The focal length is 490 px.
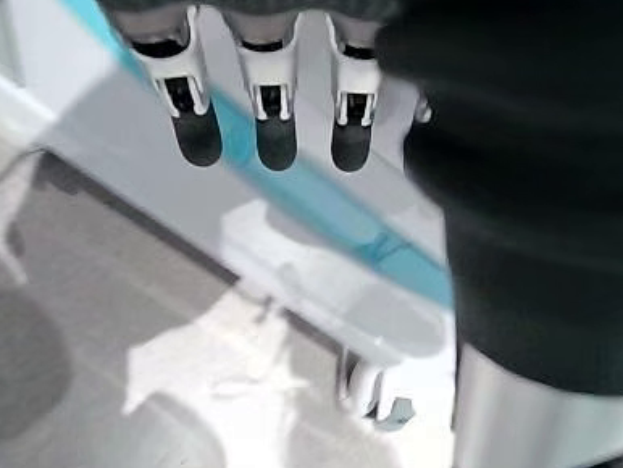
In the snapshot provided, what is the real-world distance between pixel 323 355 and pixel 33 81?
0.489m

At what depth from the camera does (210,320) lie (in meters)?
0.674

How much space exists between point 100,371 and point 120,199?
0.226 meters

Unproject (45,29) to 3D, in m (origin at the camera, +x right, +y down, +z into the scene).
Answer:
(-0.198, -0.149, 0.395)

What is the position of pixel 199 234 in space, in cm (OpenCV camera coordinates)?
(-12.6, 0.2, 55.4)

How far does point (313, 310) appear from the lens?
56.9 cm

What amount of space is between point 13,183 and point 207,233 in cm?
26.9

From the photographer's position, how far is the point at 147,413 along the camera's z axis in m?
0.611

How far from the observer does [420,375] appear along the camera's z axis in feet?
1.888

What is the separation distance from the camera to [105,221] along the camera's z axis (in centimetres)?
65.1

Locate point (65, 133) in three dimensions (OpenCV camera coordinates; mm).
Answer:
(-249, -99, 518)

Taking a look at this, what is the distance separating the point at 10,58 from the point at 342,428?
59.4cm

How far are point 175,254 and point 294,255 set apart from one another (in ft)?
0.854

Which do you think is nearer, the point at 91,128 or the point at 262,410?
the point at 91,128

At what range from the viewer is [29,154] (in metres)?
0.634

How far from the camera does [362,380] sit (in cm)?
69.1

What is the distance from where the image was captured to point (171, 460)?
60.8 cm

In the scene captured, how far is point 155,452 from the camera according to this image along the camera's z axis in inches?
23.75

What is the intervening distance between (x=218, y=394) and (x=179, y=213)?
0.265 metres
